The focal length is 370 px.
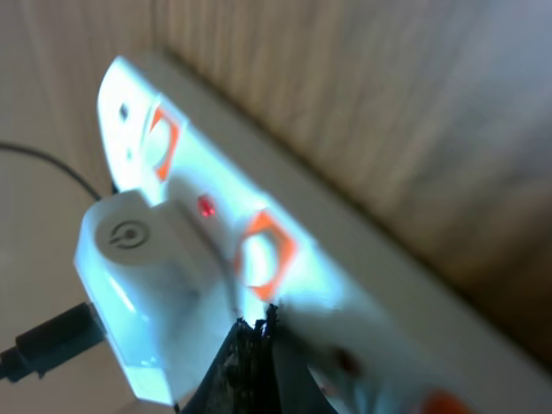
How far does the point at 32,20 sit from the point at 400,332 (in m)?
0.343

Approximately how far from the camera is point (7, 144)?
0.391 meters

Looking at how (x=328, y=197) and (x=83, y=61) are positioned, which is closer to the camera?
(x=328, y=197)

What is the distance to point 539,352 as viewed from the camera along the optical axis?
2.84 inches

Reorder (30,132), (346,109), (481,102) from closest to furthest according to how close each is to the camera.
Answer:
(481,102)
(346,109)
(30,132)

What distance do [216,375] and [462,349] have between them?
0.152ft

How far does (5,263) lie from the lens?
49.4cm

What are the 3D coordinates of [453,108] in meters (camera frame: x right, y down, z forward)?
(0.032, -0.018, 0.068)

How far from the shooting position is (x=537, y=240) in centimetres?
6.5

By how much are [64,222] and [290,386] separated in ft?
1.768

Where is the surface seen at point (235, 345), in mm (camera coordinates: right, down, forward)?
(-9, 29, 77)

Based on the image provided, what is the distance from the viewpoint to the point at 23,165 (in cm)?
41.9

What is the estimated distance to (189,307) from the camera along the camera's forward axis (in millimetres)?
94

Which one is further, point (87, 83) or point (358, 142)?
point (87, 83)

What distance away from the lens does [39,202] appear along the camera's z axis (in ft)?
1.527

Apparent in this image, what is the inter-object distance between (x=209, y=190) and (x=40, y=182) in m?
0.436

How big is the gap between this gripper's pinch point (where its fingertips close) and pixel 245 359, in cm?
2.4

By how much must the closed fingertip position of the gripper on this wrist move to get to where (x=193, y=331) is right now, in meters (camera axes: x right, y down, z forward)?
(-0.020, -0.001, 0.005)

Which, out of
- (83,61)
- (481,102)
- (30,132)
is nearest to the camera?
(481,102)

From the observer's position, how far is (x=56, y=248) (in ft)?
1.755

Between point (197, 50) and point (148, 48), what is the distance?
0.127ft

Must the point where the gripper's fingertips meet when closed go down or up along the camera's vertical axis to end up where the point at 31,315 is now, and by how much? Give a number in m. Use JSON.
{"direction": "down", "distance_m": 0.143}

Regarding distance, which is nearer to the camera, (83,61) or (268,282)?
(268,282)

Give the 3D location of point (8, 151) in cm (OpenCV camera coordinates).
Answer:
(-29.3, -6.1, 39.7)

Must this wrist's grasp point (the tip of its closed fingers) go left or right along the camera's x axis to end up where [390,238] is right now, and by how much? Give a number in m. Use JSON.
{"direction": "right", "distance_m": 0.030}

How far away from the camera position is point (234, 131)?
110mm
